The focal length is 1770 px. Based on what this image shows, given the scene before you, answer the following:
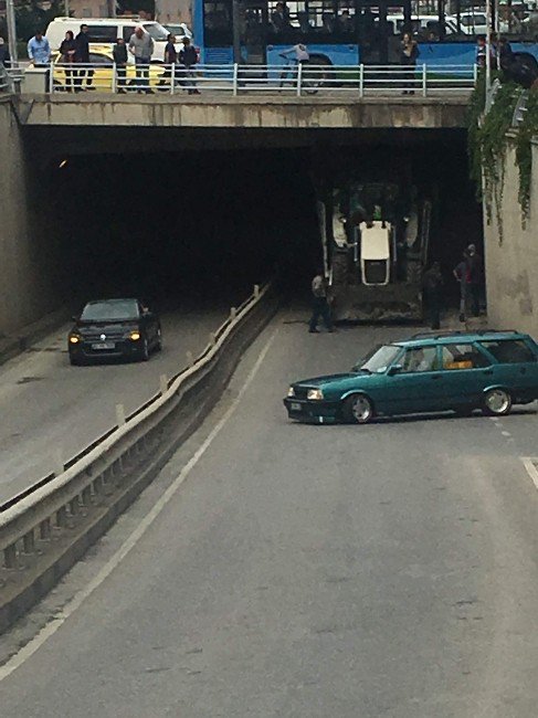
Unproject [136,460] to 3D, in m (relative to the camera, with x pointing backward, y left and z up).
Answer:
(-21.28, 1.60, -1.22)

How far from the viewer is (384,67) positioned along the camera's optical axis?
45.2 metres

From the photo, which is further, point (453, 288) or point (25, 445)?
point (453, 288)

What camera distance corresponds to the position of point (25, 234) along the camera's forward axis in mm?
46500

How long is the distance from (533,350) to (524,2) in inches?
754

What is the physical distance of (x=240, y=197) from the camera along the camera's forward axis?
68.5m

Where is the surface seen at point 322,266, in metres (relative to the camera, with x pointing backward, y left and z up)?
(-53.47, -1.60, 2.79)

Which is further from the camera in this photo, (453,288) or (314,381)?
(453,288)

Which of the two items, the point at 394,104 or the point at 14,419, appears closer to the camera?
the point at 14,419

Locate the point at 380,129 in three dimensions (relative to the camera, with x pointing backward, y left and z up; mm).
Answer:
(-46969, -2964, 6089)

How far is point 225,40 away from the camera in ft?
156

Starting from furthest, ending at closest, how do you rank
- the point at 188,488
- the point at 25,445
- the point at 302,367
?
the point at 302,367, the point at 25,445, the point at 188,488

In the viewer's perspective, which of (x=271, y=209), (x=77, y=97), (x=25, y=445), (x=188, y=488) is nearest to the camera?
(x=188, y=488)

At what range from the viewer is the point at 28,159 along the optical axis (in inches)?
1849

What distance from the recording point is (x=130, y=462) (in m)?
20.9

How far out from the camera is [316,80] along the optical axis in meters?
45.4

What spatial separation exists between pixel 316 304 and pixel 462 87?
7.22 metres

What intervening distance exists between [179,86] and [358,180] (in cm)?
572

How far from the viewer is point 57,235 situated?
5156 centimetres

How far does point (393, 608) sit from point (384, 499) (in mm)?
6686

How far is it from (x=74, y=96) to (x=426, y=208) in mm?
9757

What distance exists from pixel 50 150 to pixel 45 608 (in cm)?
3548

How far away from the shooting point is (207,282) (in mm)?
57719
